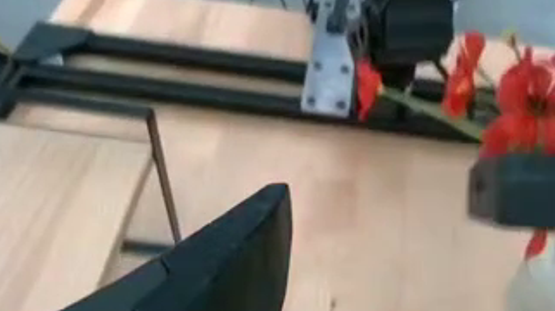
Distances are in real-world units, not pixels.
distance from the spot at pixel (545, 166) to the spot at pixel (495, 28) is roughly 2.059 meters
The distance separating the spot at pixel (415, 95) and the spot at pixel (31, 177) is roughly 0.376 meters.
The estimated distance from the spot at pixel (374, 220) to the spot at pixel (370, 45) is 0.162 meters.
